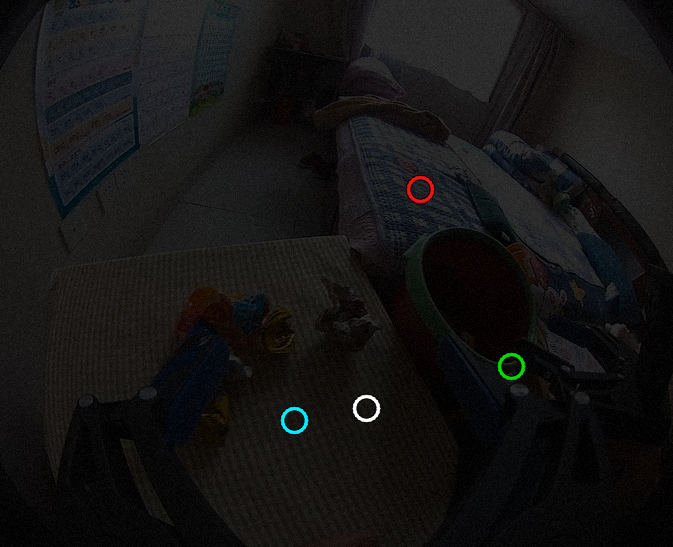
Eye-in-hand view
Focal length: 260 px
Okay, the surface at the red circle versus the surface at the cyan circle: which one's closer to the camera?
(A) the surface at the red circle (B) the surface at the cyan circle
B
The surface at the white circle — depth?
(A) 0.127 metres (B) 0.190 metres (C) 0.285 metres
C
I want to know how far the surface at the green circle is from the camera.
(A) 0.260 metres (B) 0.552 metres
A
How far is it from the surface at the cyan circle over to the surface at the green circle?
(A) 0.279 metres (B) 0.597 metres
A
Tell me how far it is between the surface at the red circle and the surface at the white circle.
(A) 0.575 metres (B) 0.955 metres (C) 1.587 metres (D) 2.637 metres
A
